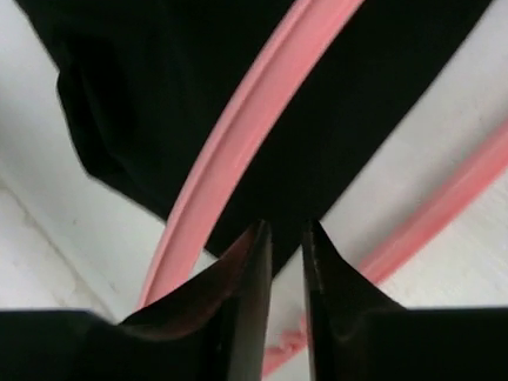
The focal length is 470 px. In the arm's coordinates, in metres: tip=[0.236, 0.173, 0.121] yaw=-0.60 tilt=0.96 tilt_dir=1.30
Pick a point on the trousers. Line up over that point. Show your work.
Trousers: pixel (160, 25)
Going straight down, the gripper lands at: (371, 209)
Offset right in the picture: about -0.114 m
Offset up in the picture: about 0.103 m
Picture right, in the arm's axes = (cos(yaw), sin(yaw)) = (cos(-0.60), sin(-0.60)) = (0.825, -0.565)
Picture up, in the arm's axes = (-sin(yaw), cos(yaw)) = (0.565, 0.825)
Move = offset right * picture right + offset up * picture up = -0.114 * (0.825, -0.565) + 0.103 * (0.565, 0.825) = (-0.036, 0.149) m
Goal = tip + move = (0.236, 0.173) + (-0.036, 0.149) = (0.200, 0.322) m
Length of the move = sqrt((-0.036)^2 + 0.149^2) = 0.153 m
Already lined up (within 0.02 m)? 0.153 >= 0.02, so no
